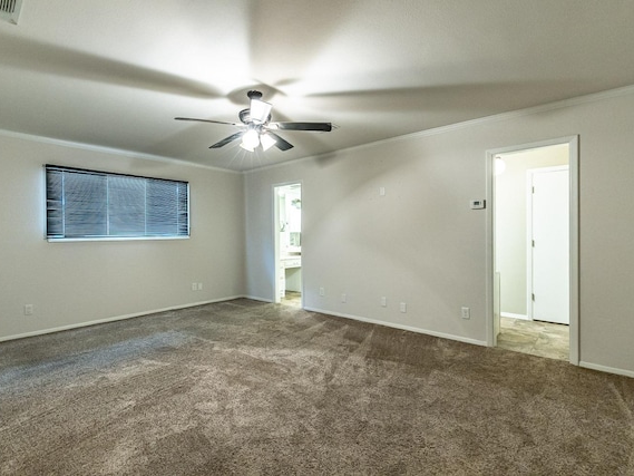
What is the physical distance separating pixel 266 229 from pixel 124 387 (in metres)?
3.63

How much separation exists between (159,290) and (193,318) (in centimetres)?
85

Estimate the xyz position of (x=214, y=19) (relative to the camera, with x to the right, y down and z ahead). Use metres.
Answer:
(-0.60, -1.27, 1.86)

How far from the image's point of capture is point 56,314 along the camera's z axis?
409cm

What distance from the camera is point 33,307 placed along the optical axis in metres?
3.91

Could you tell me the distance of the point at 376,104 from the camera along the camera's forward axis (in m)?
3.12

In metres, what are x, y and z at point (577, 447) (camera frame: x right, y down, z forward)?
(1.51, 1.22, 1.93)

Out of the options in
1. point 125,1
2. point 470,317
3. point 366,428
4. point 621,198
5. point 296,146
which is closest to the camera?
point 125,1

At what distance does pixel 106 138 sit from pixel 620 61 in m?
5.17

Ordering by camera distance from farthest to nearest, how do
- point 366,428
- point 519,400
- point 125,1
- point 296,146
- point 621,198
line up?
point 296,146 > point 621,198 > point 519,400 > point 366,428 > point 125,1

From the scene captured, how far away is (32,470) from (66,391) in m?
0.99

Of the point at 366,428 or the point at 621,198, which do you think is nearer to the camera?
the point at 366,428

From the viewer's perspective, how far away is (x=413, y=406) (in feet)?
7.72

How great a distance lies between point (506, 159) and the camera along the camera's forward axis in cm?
479

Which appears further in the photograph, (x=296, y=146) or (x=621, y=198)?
(x=296, y=146)

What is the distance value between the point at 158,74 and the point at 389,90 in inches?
74.9

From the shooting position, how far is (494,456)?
1838 mm

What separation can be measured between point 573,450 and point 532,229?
3440mm

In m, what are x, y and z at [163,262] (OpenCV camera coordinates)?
(-2.51, 0.40, 5.14)

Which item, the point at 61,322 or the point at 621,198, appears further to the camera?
the point at 61,322

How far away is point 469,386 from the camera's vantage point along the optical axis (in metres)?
2.67

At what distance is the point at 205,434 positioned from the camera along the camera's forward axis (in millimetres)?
1999

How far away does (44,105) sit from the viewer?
9.75ft
